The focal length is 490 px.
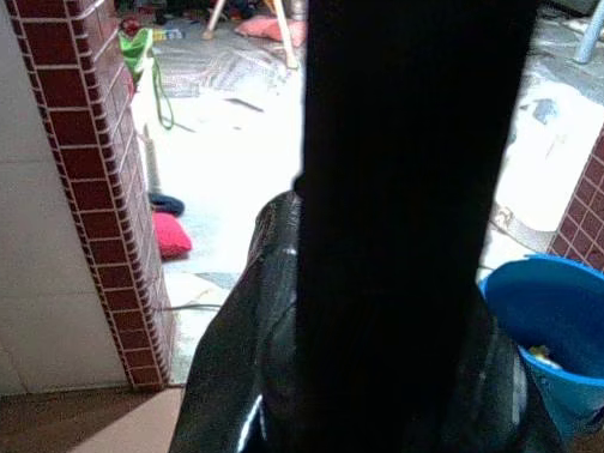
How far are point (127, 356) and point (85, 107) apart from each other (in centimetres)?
47.2

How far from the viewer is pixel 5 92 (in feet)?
1.855

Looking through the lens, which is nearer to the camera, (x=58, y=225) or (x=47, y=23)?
(x=47, y=23)

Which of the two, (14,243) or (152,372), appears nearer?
(14,243)

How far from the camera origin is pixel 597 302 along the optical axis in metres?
0.853

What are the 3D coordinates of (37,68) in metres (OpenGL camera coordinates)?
(-0.297, 0.178, -0.546)

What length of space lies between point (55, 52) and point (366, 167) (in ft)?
1.931

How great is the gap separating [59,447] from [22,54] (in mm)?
656

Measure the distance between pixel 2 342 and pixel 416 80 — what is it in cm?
95.8

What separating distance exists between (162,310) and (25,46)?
20.73 inches

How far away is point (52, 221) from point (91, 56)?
25.1 cm

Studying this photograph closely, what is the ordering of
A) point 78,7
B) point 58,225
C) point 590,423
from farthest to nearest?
point 590,423
point 58,225
point 78,7

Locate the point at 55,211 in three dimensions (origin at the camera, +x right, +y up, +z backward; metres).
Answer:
(-0.338, 0.021, -0.673)

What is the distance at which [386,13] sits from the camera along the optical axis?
47 millimetres

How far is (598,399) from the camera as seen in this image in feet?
2.363

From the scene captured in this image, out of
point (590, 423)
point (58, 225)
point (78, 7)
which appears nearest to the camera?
point (78, 7)

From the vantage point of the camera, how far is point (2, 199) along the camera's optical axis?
25.82 inches

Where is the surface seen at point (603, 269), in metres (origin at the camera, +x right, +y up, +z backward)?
(0.592, -0.083, -0.953)

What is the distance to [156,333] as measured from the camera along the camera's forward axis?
851 millimetres

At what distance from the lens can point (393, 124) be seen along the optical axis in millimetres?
50

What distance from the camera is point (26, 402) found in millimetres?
911

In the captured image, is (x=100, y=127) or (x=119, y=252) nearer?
(x=100, y=127)

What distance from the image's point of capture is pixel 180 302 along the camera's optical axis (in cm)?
110.2
